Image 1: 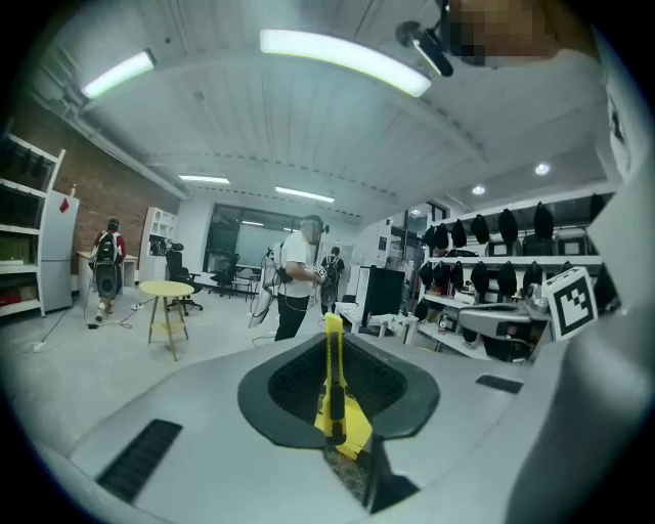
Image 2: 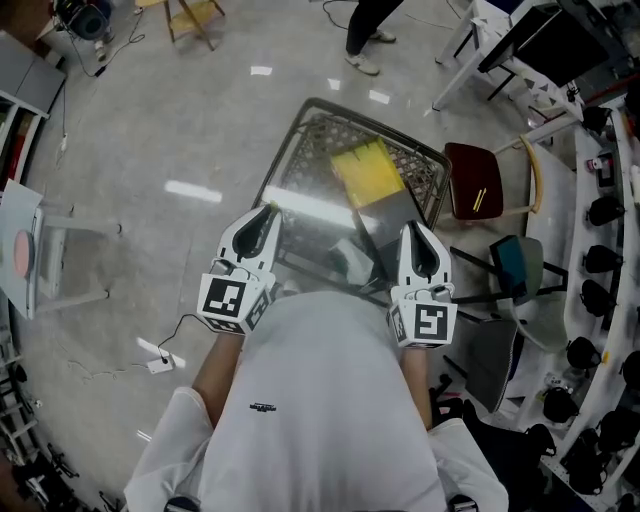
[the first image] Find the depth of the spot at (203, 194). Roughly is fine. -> Looks like 3.7 metres.
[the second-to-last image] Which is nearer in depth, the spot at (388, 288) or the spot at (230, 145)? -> That's the spot at (388, 288).
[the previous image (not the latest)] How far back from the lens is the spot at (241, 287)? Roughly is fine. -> Somewhere near 4.0 metres.
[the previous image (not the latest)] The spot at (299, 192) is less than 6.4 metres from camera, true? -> Yes
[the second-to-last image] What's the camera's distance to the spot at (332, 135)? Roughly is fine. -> Estimated at 1.8 metres.
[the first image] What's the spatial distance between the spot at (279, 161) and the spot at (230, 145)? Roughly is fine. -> 0.9 metres or so.
